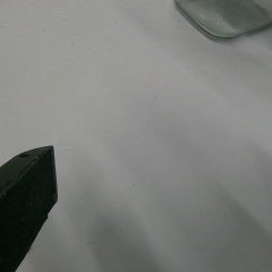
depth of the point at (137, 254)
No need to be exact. 108 millimetres.
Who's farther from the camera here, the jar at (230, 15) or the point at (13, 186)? The jar at (230, 15).
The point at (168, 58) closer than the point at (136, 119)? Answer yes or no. No.
